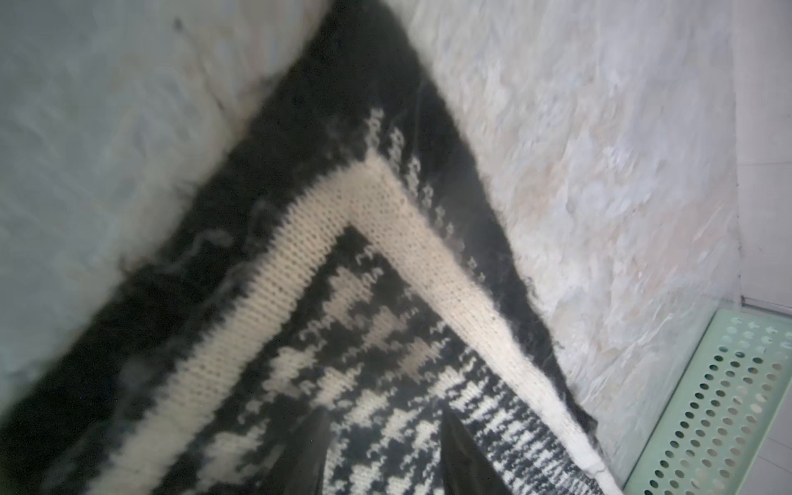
left/right distance from the fingertips to the scarf @ (299, 265)
Use millimetres.

left 28

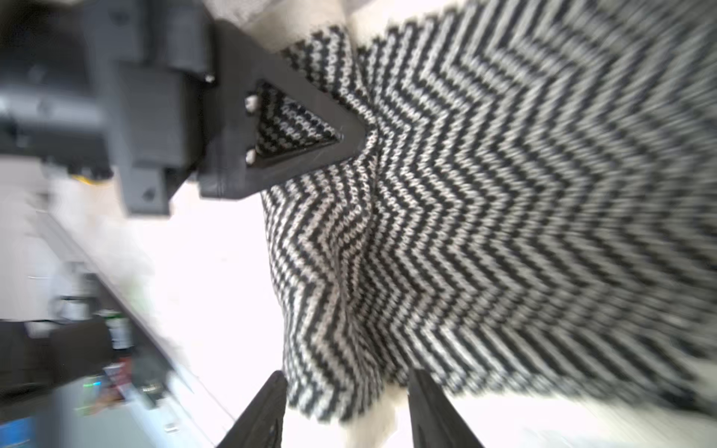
left/right distance from the fingertips to the knit @ (484, 217)
Use millimetres.

right 67

